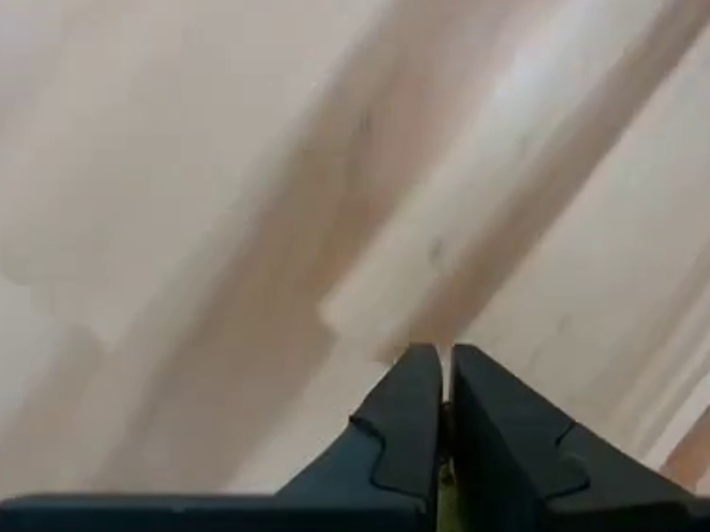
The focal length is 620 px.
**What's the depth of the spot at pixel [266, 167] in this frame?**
7.9in.

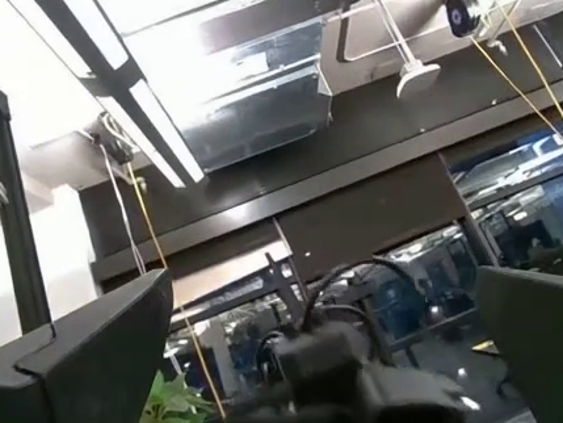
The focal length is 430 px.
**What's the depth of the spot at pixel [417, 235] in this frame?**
145.5in.

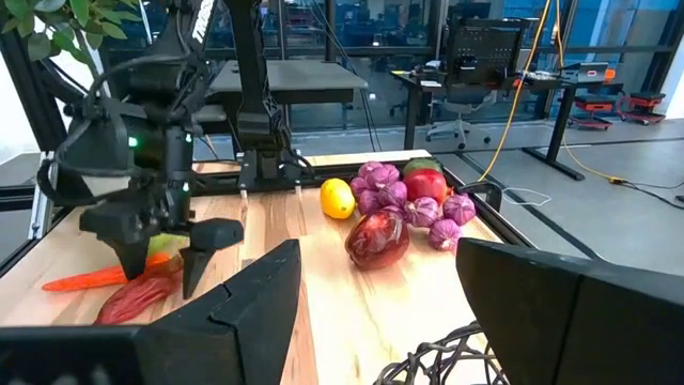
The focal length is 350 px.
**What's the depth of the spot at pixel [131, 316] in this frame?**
15.6in.

